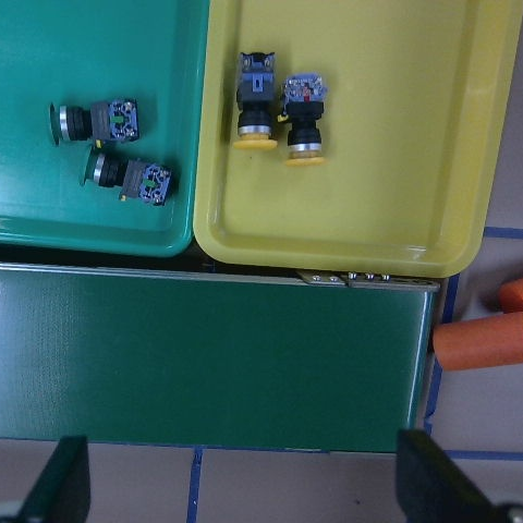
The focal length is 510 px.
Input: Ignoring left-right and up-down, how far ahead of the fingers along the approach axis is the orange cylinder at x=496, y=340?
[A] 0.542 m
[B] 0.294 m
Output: [B] 0.294 m
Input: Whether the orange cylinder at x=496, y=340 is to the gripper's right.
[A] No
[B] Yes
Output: [B] Yes
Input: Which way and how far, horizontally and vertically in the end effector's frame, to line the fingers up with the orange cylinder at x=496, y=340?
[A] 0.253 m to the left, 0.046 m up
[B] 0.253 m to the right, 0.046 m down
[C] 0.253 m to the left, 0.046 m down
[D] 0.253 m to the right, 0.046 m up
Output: [B] 0.253 m to the right, 0.046 m down
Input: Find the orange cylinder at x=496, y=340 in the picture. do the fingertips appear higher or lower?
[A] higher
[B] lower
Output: [B] lower
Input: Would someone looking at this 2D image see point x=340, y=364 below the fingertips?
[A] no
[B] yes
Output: [A] no
